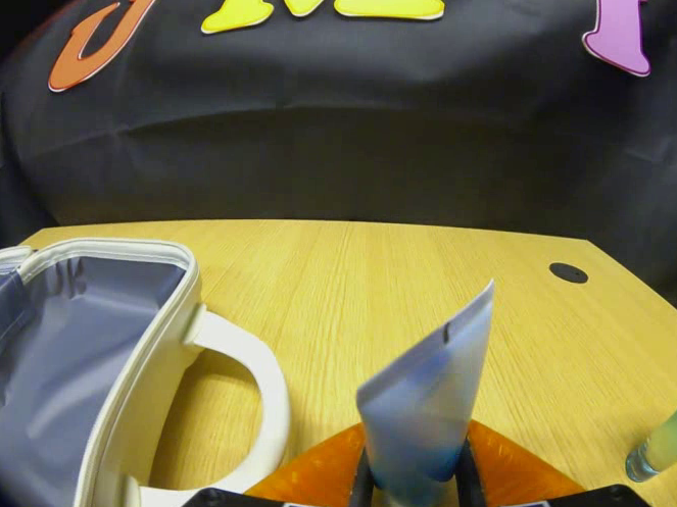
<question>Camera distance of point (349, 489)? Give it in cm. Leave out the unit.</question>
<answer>7.6</answer>
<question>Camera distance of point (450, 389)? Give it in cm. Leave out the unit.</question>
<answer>6.9</answer>
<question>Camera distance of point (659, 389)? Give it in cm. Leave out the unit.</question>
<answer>12.9</answer>
